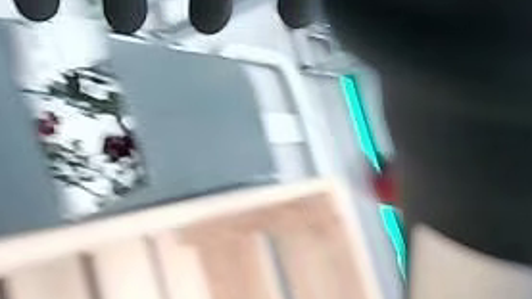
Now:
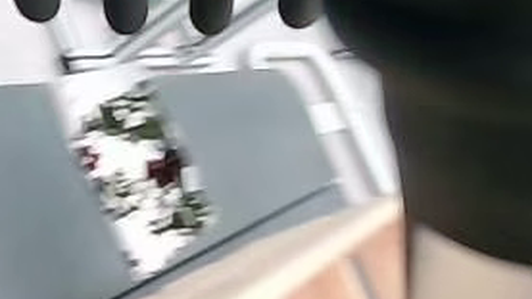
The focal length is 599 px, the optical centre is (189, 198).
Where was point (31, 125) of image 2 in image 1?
out of view
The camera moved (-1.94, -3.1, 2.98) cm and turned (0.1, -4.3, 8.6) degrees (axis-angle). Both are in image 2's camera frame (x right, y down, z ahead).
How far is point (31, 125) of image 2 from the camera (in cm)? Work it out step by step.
Same point in image 1: out of view, so can't triangulate
Depth: about 40.0 cm
